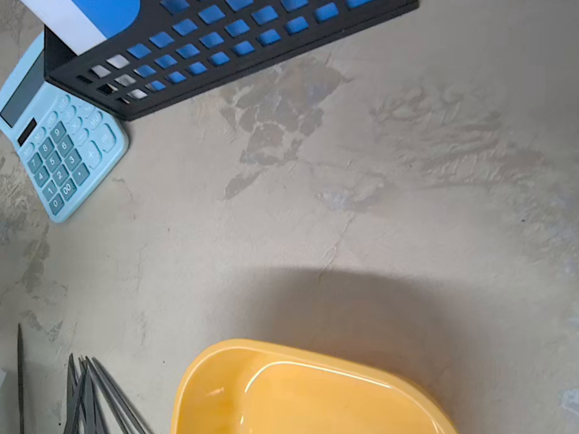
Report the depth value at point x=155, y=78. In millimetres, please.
328

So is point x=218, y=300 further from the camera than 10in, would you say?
yes

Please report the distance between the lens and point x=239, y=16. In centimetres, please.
27.9

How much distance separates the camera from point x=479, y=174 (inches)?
10.4

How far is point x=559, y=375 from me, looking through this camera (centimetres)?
23.4

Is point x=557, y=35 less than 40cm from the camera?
yes

